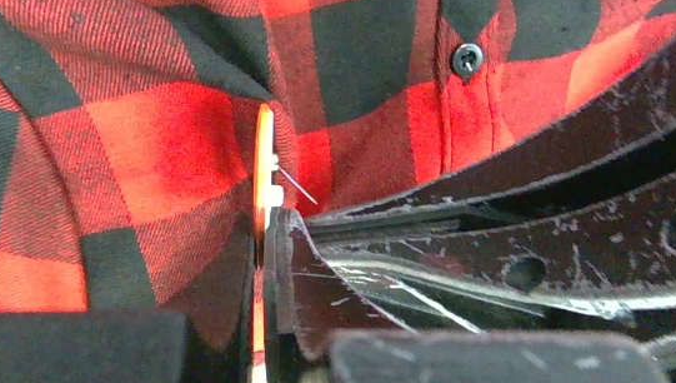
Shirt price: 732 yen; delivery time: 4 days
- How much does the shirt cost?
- The shirt costs 732 yen.
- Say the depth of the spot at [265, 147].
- 12.9 cm
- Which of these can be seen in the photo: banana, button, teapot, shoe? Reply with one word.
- Button
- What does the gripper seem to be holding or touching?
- It seems to be holding a thin, flat orange and white item with a pin sticking out of it.
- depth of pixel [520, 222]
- 13.4 cm
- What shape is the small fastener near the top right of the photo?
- Round, like a disc
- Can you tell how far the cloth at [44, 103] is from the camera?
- 13.1 cm
